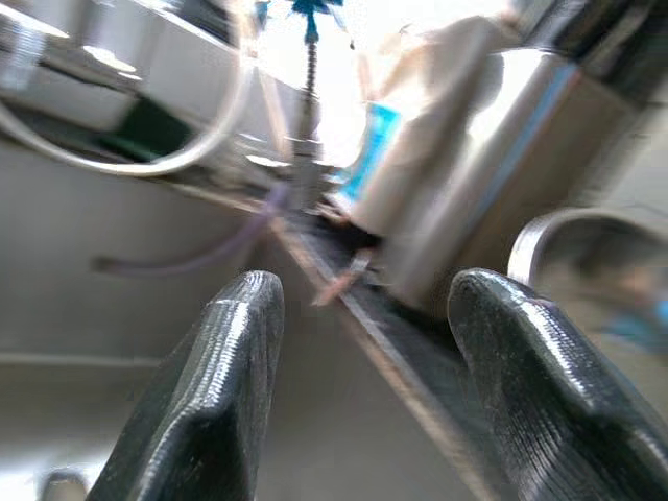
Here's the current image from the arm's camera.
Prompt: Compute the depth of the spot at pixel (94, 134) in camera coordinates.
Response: Approximately 38.9 cm

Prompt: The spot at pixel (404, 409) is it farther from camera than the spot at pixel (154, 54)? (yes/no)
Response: No

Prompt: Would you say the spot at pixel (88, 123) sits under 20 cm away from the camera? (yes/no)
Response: No

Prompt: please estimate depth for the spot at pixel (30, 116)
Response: Approximately 35.1 cm

